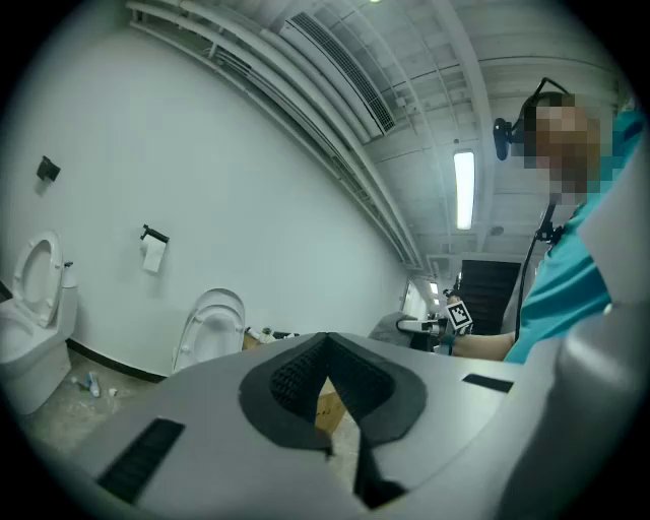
closest between the point at (261,318) and the point at (445,274):
The point at (261,318)
spatial distance the point at (423,259) to the point at (360,304):
2.13 m
Euclidean the point at (445,274)–the point at (261,318):
4.40 m
